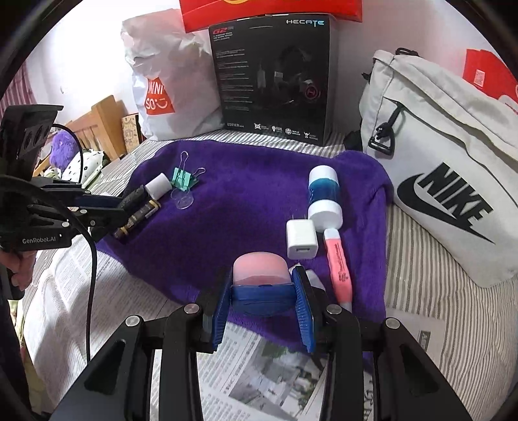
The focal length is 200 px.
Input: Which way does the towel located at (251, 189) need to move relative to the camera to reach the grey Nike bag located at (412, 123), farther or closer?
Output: Closer
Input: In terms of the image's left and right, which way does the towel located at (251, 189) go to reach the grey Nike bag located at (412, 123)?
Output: Right
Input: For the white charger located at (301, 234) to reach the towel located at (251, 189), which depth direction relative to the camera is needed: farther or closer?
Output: Farther
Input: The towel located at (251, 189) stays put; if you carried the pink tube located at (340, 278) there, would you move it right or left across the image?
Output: Left
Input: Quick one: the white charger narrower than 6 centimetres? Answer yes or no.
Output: Yes
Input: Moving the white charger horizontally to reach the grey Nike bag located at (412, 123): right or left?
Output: Right
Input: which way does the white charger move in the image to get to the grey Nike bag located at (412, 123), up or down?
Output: Up
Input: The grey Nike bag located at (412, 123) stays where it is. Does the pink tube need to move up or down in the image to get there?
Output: Up
